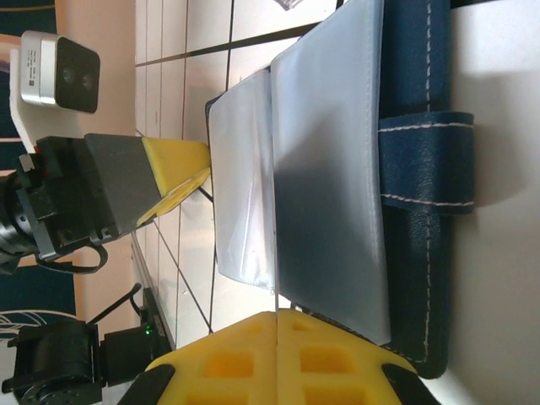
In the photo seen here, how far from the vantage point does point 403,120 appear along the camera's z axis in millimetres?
77

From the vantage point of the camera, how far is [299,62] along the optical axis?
0.368ft

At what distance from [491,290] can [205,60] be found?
22.5 centimetres

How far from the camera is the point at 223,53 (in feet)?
0.680

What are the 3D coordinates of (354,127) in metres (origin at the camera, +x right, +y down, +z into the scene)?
(0.023, -0.021, 0.090)

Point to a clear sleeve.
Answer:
(329, 186)

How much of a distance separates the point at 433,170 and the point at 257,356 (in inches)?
2.13

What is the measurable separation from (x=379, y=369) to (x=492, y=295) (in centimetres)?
3.5

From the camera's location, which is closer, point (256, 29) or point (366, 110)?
point (366, 110)

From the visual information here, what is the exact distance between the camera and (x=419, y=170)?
0.074 m

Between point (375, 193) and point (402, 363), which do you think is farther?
point (375, 193)

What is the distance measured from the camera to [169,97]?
33.8 cm

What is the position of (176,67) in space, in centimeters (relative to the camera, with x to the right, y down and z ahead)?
(-8.6, -12.8, 30.5)

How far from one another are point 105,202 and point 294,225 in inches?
5.02

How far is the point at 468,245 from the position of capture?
7.9 cm

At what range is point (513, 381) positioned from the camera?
72 mm

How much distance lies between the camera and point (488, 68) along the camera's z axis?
7.3 cm

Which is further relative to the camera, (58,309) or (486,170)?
(58,309)
